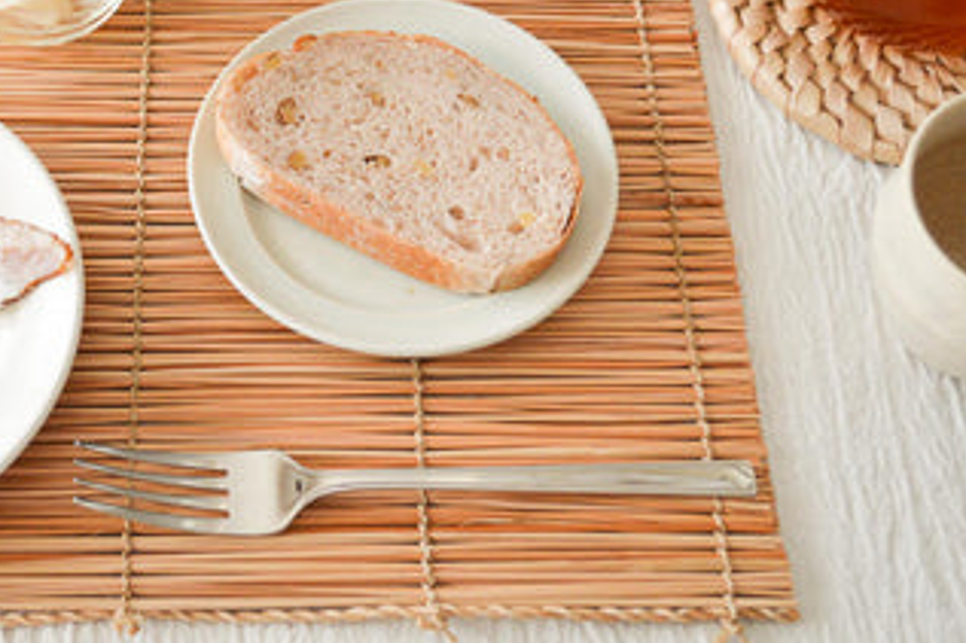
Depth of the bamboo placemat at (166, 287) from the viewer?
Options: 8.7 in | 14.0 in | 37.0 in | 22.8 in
22.8 in
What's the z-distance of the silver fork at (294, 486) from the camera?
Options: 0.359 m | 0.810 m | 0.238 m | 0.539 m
0.539 m
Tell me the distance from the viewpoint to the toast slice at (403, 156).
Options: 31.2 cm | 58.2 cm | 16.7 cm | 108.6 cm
58.2 cm
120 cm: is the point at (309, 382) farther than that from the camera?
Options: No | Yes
No
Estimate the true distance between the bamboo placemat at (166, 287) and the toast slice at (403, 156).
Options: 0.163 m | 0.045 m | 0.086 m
0.086 m
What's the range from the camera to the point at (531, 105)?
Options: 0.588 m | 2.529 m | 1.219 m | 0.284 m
0.588 m
